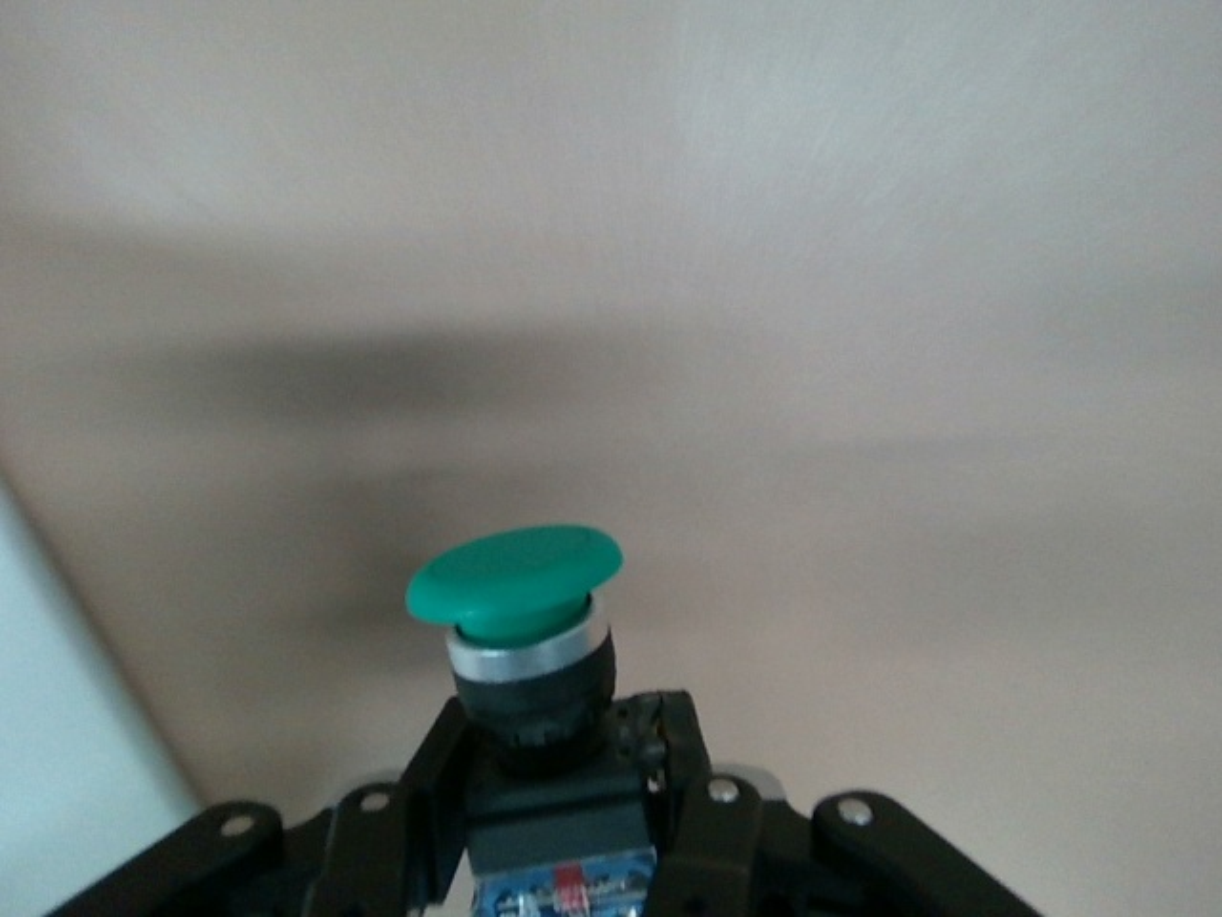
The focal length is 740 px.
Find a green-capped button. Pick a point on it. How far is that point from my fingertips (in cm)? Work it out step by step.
Where the fingertips would meet: at (567, 730), depth ≈ 16.4 cm
Green-capped button: at (516, 587), depth ≈ 12.0 cm
Ahead = object depth - fingertip depth = 12.0 - 16.4 = -4.4 cm
Right of the fingertips ≈ -0.5 cm
Down from the fingertips ≈ -3.9 cm
Total distance = sqrt(ahead^2 + right^2 + down^2) = sqrt((-4.4)^2 + (-0.5)^2 + (-3.9)^2) = 5.9 cm
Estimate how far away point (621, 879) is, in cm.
12.1
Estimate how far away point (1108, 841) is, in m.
0.313
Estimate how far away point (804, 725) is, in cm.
30.3
